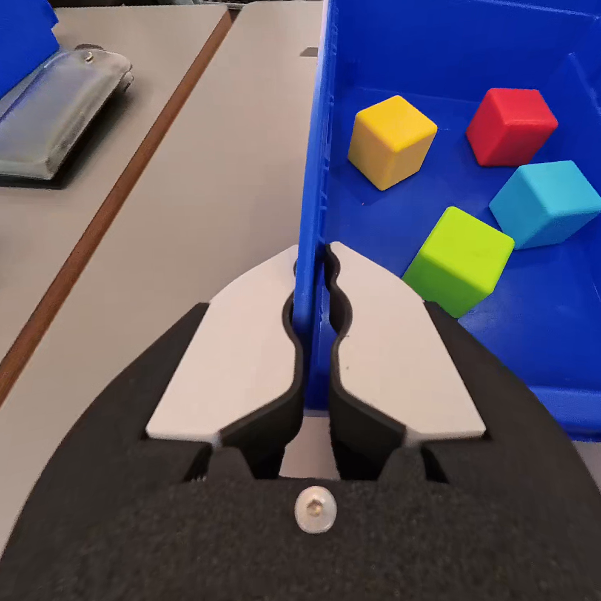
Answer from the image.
Prompt: Depth of point [207, 118] from the viewer (cm)? Just the number.
Response: 38.1

Prompt: Depth of point [577, 557] from the viewer (cm)? Just the number.
Response: 4.9

Prompt: Depth of point [420, 312] from the viewer (cm)? Just the number.
Response: 9.0

Prompt: Depth of point [468, 224] from the viewer (cm)? Just the number.
Response: 18.3

Prompt: Depth of point [152, 413] from the viewer (cm)? Just the number.
Response: 7.0

Prompt: Depth of point [424, 211] from the viewer (cm)? Just the number.
Response: 23.8

